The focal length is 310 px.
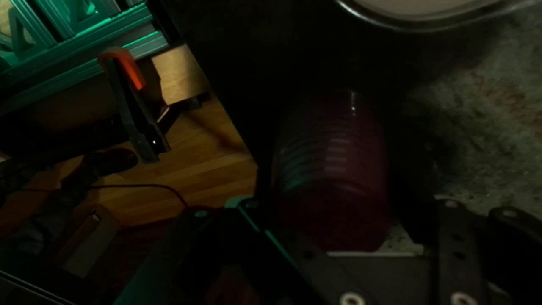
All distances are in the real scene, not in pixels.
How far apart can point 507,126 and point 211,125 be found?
124.3 centimetres

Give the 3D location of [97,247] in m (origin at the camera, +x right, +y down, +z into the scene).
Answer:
(-1.164, 0.618, 2.056)

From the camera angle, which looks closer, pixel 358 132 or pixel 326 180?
pixel 326 180

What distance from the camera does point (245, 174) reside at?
150.4 cm

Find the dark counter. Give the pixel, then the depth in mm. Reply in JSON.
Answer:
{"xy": [487, 127], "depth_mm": 198}

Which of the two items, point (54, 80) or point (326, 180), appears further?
point (54, 80)

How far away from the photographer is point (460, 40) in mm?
171

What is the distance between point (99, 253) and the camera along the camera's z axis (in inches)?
80.86

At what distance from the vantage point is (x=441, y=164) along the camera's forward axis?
220mm

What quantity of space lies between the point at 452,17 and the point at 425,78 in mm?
34

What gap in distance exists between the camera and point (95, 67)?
283mm

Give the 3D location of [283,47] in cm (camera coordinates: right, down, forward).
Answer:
(0.6, -6.5, 18.9)

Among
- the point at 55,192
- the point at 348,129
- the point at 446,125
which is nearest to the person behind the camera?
the point at 348,129

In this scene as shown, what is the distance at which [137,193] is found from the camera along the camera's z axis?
1893 mm

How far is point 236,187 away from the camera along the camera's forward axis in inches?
61.68

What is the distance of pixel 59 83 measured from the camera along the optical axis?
0.301 meters

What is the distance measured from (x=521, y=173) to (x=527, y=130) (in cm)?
3.6

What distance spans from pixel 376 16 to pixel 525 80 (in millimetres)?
93
